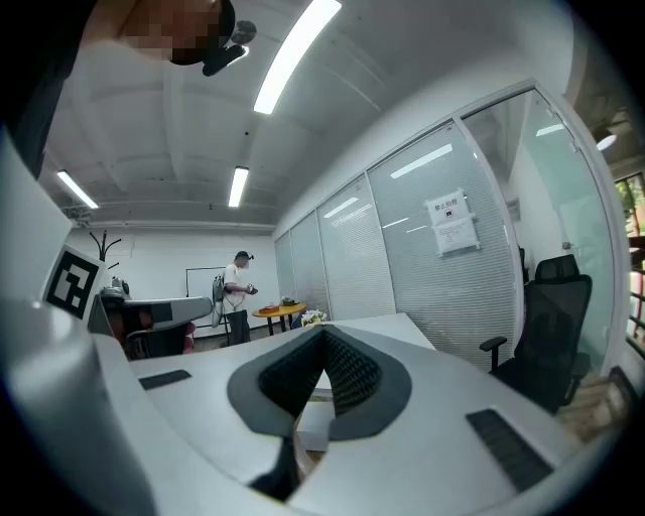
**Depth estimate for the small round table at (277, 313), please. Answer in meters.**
Estimated at 2.399m.

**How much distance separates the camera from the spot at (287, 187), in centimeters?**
About 354.8cm from the camera.

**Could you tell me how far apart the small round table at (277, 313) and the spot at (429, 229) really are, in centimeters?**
It comes to 243.2cm.

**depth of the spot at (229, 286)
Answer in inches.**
Around 82.6in.

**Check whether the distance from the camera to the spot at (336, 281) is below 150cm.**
No

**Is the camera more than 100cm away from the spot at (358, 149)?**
Yes

